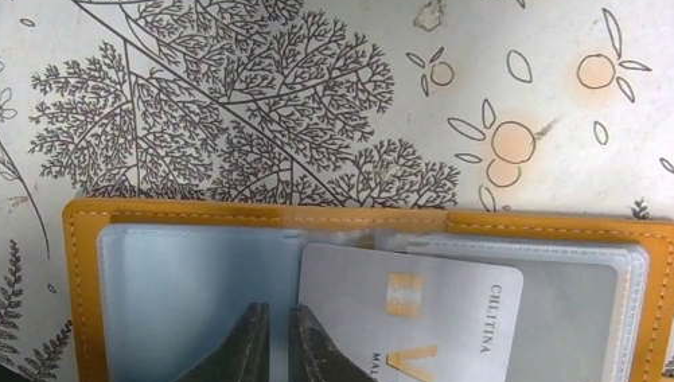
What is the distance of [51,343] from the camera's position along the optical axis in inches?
6.45

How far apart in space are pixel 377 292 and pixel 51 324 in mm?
97

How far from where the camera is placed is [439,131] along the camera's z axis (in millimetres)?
149

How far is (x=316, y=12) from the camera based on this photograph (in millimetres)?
145

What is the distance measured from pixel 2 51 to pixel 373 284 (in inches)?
4.48

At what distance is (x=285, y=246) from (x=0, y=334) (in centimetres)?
9.5

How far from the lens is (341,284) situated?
147 mm

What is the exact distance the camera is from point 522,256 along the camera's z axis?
0.481ft

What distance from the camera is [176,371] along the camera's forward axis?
0.504ft

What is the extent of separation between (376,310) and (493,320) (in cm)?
2.9

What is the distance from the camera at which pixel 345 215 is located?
0.15 meters

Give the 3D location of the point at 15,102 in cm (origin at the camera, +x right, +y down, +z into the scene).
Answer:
(-8.6, -2.4, 15.0)

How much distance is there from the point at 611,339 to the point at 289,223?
8.6 cm

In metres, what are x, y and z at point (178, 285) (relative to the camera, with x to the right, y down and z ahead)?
(-0.042, 0.025, 0.148)

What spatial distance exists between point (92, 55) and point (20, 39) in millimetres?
19

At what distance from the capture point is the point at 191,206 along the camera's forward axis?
15.2 cm

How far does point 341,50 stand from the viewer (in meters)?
0.15

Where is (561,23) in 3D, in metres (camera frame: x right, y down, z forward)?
(0.051, -0.038, 0.144)
